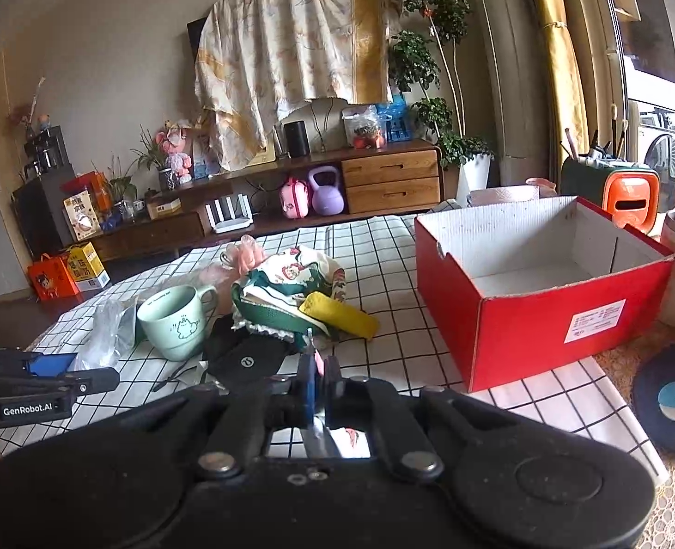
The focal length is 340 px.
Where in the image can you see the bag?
(105, 331)

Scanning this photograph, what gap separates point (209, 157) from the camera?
1978 millimetres

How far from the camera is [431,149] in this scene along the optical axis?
1671mm

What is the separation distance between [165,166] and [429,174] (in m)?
1.55

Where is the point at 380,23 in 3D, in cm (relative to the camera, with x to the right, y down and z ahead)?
(25.9, -142.1, 156.2)

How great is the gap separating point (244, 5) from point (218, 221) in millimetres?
1365

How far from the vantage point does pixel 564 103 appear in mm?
1234

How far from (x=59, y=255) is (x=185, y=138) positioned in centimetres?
124.1

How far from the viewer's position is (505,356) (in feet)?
0.91

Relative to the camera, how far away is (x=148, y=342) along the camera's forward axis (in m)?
0.46

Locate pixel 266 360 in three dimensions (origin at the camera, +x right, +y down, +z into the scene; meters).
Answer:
(-0.075, 0.092, 0.354)

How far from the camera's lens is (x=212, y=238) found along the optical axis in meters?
1.95

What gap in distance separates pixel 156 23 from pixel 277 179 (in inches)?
55.79

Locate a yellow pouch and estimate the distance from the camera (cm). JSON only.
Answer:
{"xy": [340, 314], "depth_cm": 40.8}

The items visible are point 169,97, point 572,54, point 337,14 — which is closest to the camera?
point 572,54

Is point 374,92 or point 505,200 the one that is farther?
point 374,92

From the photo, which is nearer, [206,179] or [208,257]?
[208,257]

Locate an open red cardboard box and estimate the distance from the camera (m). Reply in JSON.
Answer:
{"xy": [534, 309], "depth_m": 0.251}

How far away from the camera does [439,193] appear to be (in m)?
1.78

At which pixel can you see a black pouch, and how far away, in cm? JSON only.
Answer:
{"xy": [244, 360], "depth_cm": 34.9}

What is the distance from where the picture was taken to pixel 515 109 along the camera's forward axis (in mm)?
1493
